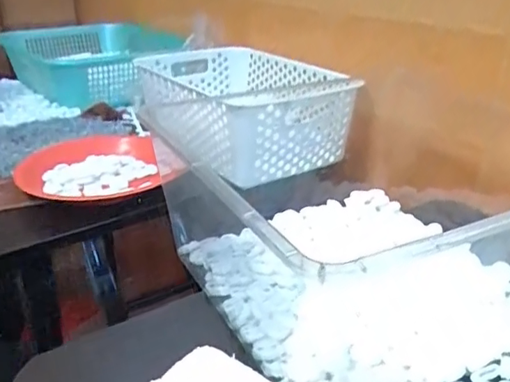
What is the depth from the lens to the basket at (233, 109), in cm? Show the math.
Edge pixels: (132, 63), (351, 120)
Real span across the line of sight ≈ 33.0 cm
Span in the image = √((351 - 132)² + (120 - 63)²) = 226 px
Focal length ≈ 530 px
Distance from the camera = focal length × real span / span in the image = 530 × 33.0 / 226 = 77.4 cm
